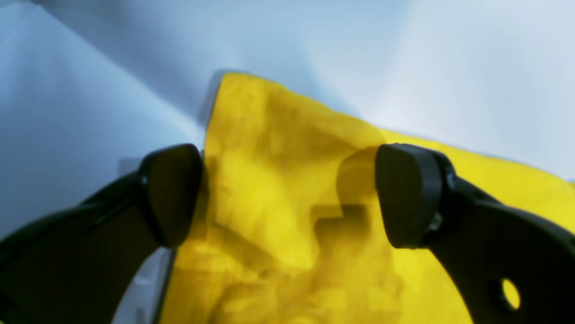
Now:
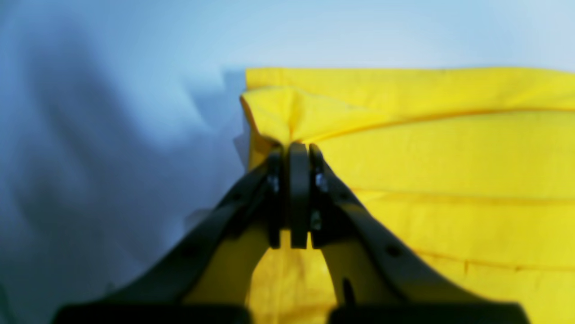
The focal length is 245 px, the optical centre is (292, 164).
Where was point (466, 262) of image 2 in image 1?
out of view
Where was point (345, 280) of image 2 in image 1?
on the gripper
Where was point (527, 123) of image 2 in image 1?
out of view
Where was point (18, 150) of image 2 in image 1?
out of view
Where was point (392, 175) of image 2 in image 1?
out of view
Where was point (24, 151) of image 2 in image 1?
out of view
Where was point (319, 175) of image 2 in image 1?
on the gripper
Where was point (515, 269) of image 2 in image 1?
out of view
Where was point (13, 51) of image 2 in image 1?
out of view
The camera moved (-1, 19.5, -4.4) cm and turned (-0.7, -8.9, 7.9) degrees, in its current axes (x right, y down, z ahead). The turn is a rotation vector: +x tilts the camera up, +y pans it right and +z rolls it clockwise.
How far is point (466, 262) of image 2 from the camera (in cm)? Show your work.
Same point in image 1: out of view, so can't triangulate
Depth ≈ 14.2 cm
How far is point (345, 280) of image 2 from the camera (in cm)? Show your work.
Same point in image 1: it moves with the camera, so can't triangulate
Depth ≈ 8.0 cm
